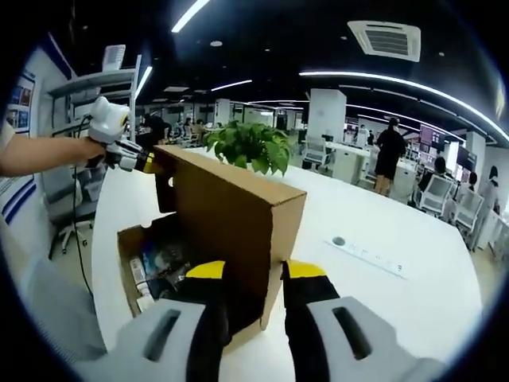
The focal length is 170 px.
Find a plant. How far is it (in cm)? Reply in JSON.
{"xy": [258, 145], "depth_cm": 61.5}
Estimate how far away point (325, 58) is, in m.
2.580
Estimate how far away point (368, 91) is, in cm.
368.8
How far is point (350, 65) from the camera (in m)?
2.523
